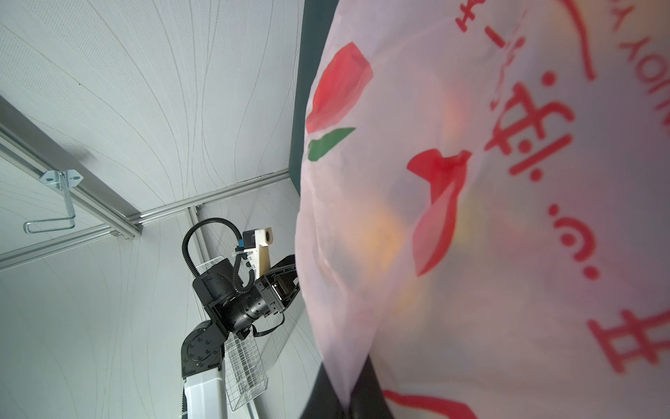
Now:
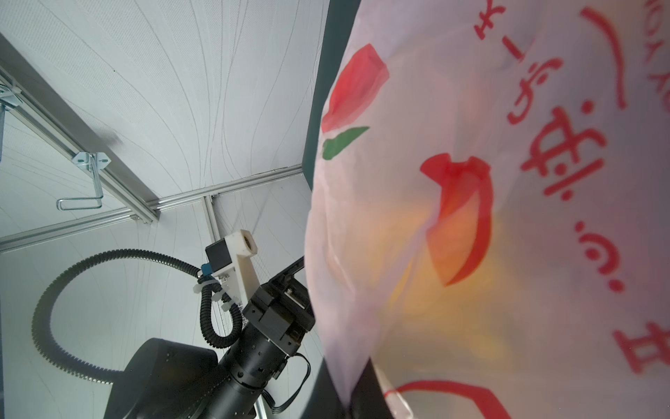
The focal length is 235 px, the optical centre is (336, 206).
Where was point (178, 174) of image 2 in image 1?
[158, 186]
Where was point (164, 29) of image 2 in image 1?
[130, 38]
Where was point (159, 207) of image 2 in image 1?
[141, 222]
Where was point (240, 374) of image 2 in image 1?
moved
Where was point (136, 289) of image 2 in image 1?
[120, 308]
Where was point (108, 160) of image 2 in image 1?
[80, 177]
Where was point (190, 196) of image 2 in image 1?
[173, 208]
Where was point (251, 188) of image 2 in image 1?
[237, 195]
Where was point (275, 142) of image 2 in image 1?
[259, 148]
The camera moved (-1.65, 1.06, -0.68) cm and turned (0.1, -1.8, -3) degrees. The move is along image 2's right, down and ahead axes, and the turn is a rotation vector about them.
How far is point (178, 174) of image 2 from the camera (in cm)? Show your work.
Match in image 1: (158, 186)
Lens distortion: small
Without the rotation = (158, 186) rotated by (-0.1, 1.8, 3) degrees = (171, 178)
Disparity in x = 171 − 178 = -7 px, too small to triangulate
Depth ≈ 76.6 cm
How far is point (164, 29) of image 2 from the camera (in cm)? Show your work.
Match in image 1: (130, 38)
Lens distortion: small, but non-square pixels can throw off triangulation
Depth ≈ 43.0 cm
